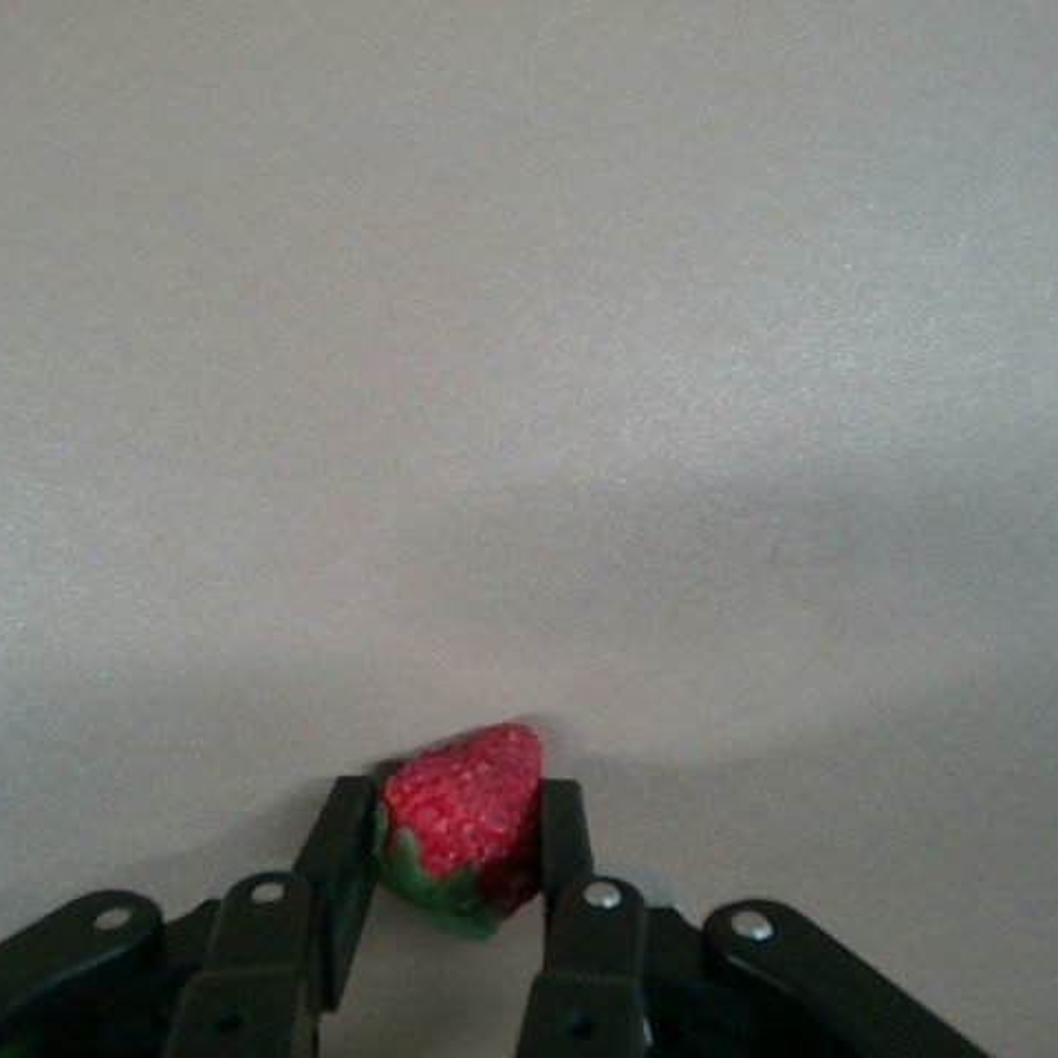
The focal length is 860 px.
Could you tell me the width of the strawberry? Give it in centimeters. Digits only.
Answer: 2.7
